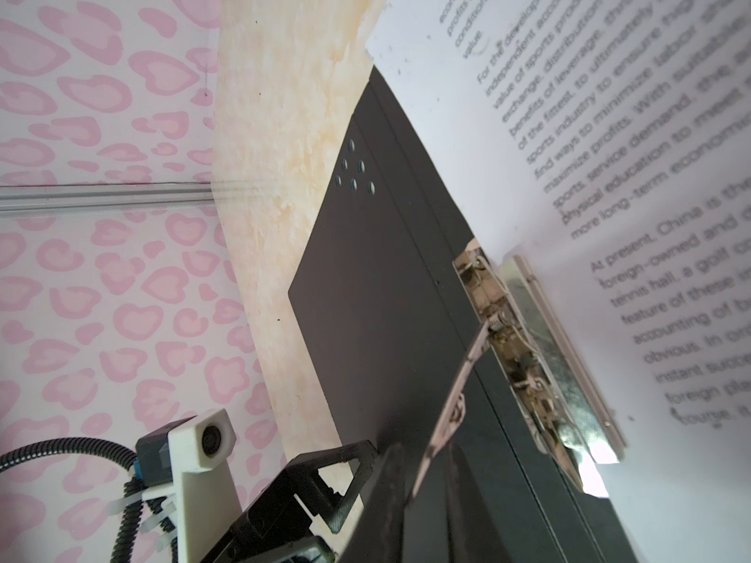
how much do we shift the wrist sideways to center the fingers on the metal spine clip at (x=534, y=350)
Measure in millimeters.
43 mm to the right

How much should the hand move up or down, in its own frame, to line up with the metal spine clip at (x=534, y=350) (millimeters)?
14 mm up

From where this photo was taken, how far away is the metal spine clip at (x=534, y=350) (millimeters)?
117 mm

